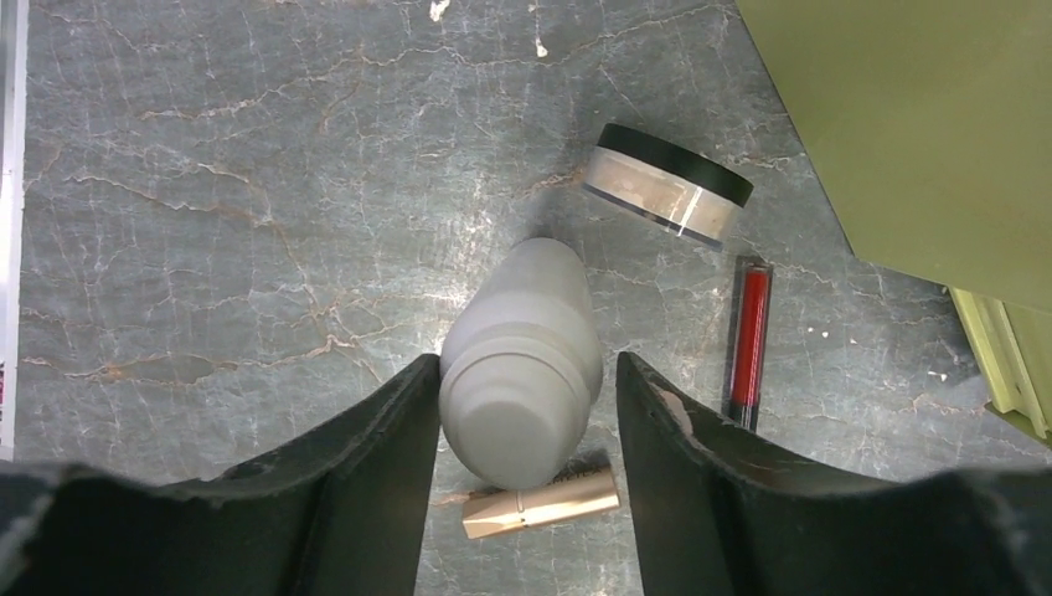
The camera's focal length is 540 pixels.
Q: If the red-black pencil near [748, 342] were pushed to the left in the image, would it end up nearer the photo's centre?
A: Yes.
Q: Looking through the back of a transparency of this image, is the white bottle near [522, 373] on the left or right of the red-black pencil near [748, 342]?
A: Right.
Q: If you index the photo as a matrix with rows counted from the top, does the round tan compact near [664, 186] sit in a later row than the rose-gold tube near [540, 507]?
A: No.
